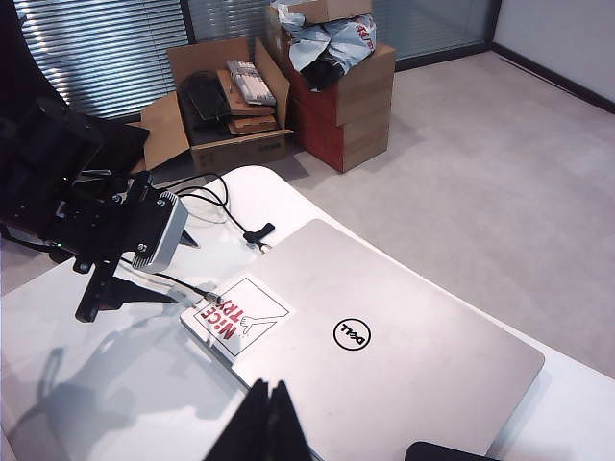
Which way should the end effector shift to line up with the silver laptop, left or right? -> Right
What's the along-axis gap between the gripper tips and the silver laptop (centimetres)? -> About 24.6 centimetres
